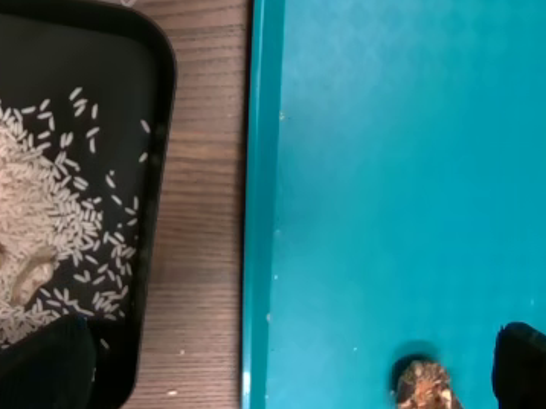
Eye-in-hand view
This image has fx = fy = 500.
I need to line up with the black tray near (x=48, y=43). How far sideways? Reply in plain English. Centering the tool tip on the black tray calls for a sideways translation of 11.3 centimetres left.
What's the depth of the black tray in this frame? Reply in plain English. The camera's distance to the black tray comes out to 22.6 centimetres.
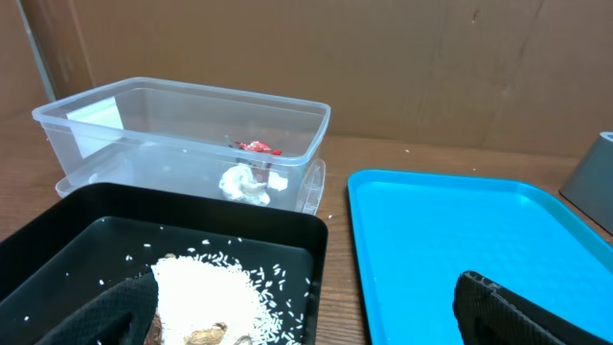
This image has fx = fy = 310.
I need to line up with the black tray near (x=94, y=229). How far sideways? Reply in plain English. Centering the tool tip on the black tray calls for a sideways translation of 22.9 centimetres left.
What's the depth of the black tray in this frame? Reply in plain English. The camera's distance to the black tray comes out to 33.2 centimetres.
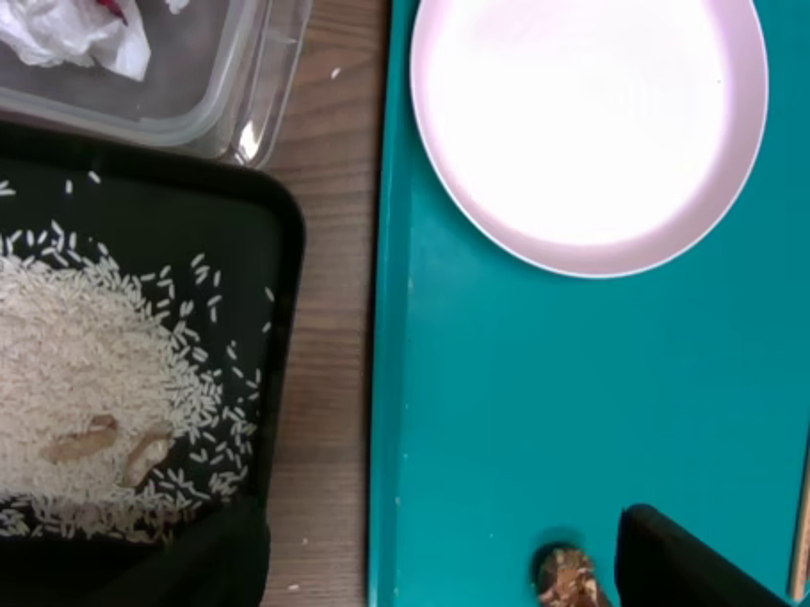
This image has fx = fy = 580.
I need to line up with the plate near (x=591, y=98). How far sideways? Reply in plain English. Centering the tool tip on the plate calls for a sideways translation of 7.6 centimetres right.
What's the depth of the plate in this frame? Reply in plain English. The camera's distance to the plate comes out to 29.7 centimetres.
